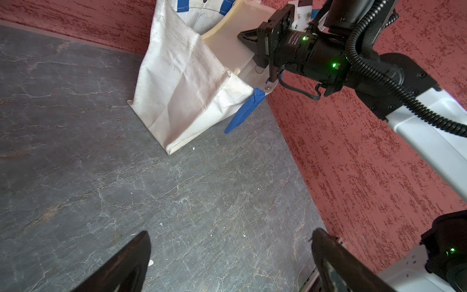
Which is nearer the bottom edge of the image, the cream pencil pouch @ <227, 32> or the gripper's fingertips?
the gripper's fingertips
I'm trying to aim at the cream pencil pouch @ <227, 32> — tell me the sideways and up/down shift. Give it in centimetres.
left by 0.9 / up by 13.1
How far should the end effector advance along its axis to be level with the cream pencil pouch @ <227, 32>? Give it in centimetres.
36.2
